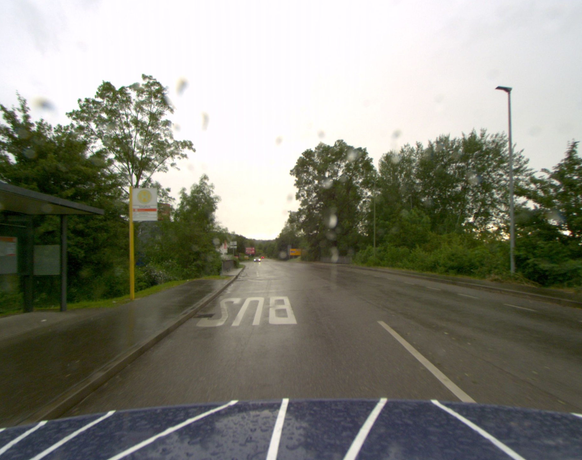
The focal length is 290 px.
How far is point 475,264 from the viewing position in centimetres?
1518

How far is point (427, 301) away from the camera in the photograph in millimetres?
9407

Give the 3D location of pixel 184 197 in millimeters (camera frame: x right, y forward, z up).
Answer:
(-7931, 21717, 2351)

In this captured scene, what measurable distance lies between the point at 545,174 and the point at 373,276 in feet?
31.8

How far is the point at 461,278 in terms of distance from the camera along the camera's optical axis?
14806mm

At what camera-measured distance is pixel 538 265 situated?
1122 centimetres

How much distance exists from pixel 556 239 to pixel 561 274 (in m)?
1.98

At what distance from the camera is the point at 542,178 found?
1266 centimetres

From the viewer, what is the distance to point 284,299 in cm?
1045

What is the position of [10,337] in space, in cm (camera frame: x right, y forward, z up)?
(-513, 507, -196)

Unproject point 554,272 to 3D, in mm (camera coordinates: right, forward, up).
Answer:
(9361, 10369, -1542)

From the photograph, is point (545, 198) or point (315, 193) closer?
point (545, 198)

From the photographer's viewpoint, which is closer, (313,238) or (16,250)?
(16,250)

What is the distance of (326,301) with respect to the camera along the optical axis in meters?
9.63

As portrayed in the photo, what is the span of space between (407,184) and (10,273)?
4411 centimetres

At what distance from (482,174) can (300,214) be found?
27.4m

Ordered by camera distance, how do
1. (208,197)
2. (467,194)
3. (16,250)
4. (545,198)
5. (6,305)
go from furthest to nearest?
(467,194) → (208,197) → (545,198) → (6,305) → (16,250)

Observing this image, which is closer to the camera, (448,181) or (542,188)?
(542,188)

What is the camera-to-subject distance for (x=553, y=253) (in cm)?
1114

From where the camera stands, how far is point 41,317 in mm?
6688

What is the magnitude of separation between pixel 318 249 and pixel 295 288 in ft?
154

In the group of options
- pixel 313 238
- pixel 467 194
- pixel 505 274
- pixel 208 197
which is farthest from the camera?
pixel 313 238

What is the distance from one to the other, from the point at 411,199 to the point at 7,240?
43424 mm
